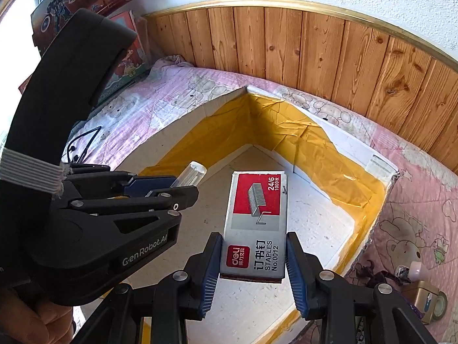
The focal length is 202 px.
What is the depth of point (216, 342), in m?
0.18
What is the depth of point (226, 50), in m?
0.47
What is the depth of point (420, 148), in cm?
34.2
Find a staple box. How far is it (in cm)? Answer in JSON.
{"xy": [254, 225], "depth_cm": 11.6}
